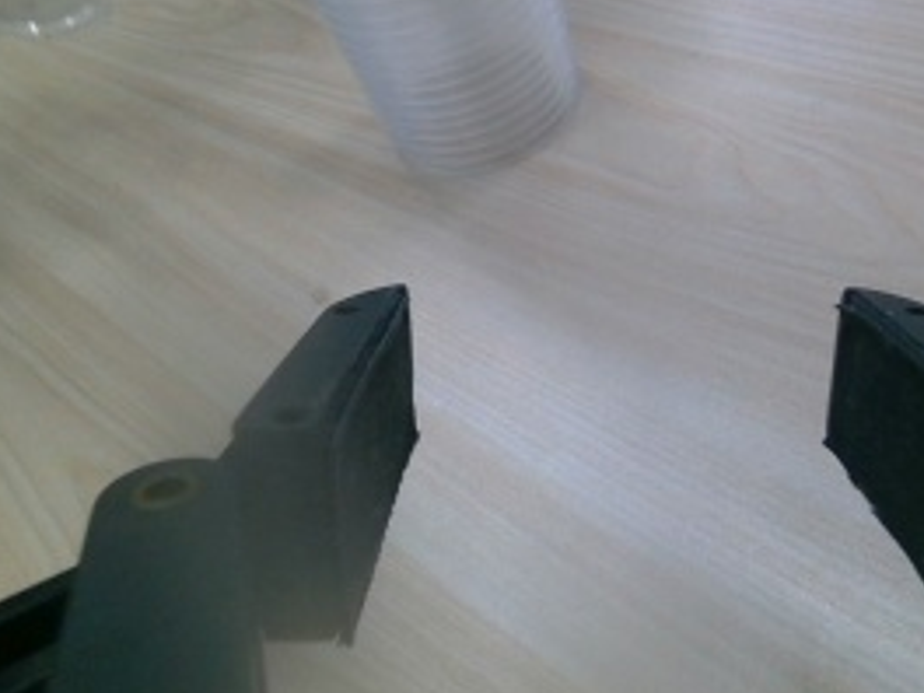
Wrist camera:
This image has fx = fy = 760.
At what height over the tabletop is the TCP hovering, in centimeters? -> The drop is 6.9 cm.
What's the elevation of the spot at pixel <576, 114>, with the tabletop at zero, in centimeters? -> It's 0.0 cm up.
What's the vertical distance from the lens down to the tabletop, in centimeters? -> It's 16.1 cm up.
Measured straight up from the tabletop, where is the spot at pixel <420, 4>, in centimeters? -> Its height is 5.8 cm.
